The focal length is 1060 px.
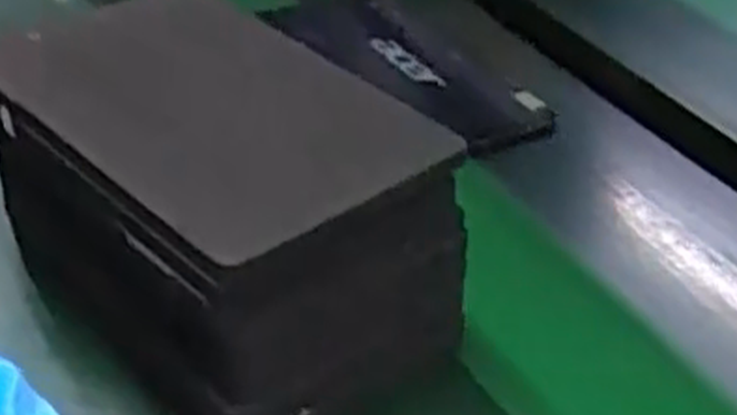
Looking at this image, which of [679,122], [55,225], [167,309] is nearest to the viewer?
[167,309]

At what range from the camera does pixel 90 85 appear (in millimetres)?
600

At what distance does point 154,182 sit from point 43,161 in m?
0.086

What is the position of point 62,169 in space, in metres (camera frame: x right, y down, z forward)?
(-0.155, -0.020, 0.555)

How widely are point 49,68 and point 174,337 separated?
0.190 metres

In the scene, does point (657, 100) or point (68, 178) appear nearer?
point (68, 178)

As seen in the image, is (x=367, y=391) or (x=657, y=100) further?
(x=657, y=100)

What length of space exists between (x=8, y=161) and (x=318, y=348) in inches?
8.83

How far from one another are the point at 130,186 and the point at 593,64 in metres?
0.575

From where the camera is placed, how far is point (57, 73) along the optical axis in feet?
2.011

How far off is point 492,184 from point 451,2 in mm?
387

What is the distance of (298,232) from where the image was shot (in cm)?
48.1

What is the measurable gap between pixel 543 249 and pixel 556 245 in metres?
0.013

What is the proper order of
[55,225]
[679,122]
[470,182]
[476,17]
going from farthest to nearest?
[476,17], [679,122], [470,182], [55,225]

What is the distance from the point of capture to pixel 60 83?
1.974 feet

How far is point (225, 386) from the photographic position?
0.517 metres

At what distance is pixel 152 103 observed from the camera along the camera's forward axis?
591 mm

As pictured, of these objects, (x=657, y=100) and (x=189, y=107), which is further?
(x=657, y=100)

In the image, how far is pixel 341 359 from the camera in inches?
20.80

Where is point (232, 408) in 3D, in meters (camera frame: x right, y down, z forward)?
(-0.066, 0.098, 0.525)

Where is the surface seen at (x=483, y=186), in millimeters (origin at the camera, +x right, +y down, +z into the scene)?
(83, -15, 762)

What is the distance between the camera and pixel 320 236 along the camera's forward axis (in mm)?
485

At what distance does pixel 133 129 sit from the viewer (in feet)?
1.869
